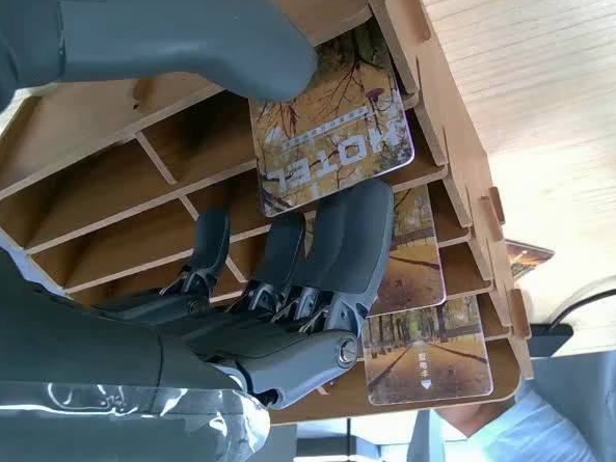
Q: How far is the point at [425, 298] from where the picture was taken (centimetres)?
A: Its depth is about 15.2 centimetres.
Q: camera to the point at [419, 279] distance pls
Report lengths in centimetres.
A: 15.5 centimetres.
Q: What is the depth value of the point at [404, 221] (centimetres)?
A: It's roughly 16.1 centimetres from the lens.
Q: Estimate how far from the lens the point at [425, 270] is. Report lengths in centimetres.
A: Looks like 15.4 centimetres.
